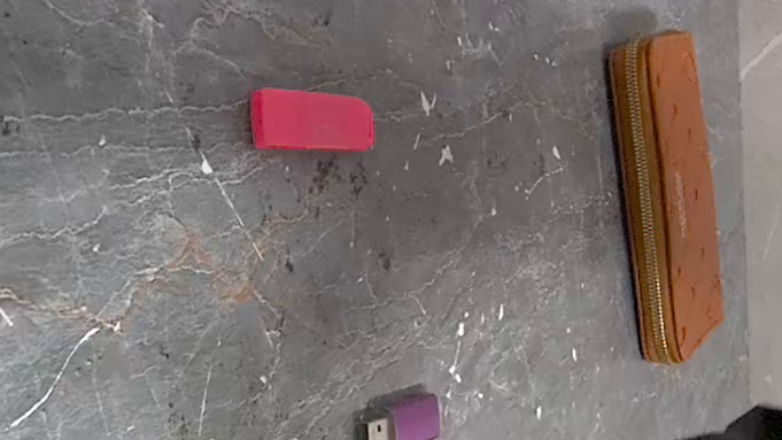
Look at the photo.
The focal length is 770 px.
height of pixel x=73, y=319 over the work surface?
0.0 cm

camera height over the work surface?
18.2 cm

